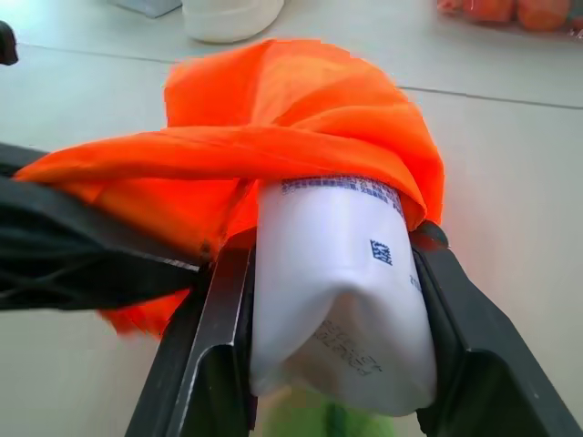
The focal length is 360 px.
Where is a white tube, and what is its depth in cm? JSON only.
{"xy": [337, 291], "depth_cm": 5.5}
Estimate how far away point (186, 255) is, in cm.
8.5
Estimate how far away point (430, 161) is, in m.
0.09
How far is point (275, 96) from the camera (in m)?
0.10
